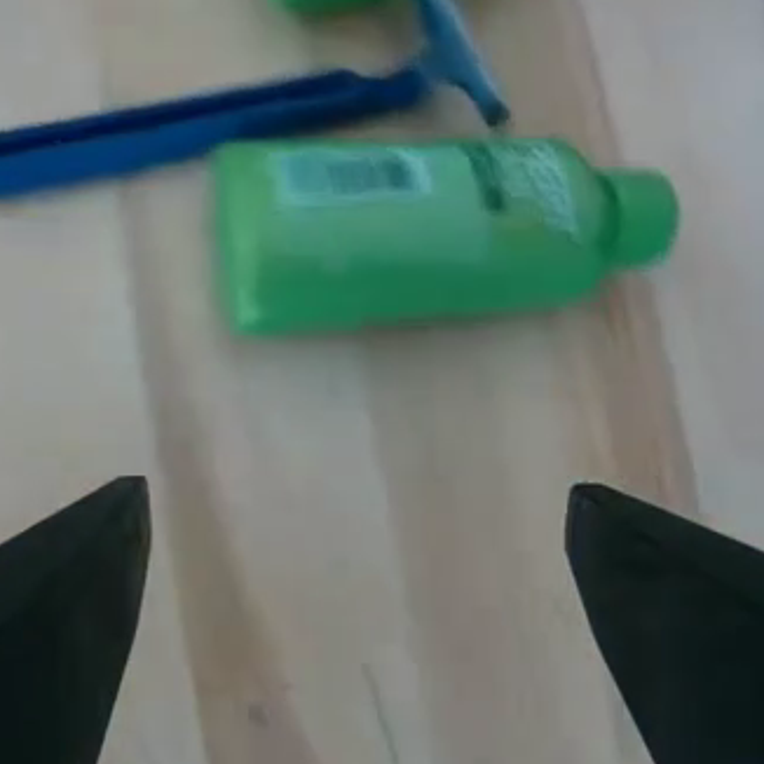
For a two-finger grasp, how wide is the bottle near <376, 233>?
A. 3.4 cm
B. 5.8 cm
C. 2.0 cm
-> A
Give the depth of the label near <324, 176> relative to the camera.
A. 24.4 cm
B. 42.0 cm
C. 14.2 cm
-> C
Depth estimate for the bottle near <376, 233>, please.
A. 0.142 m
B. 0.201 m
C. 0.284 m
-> A
